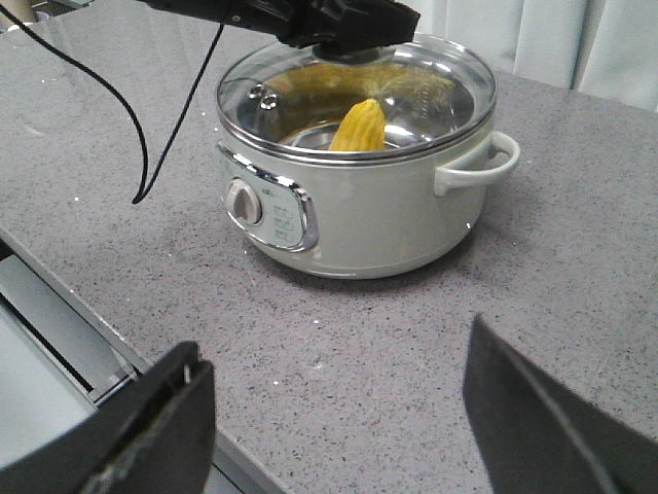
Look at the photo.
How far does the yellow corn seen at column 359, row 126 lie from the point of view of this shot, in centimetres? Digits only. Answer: 47.4
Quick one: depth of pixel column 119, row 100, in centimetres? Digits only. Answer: 74.8
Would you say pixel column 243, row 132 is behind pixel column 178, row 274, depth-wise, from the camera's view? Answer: nope
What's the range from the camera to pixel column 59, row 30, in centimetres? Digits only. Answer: 99.3
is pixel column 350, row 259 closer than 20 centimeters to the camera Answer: nope
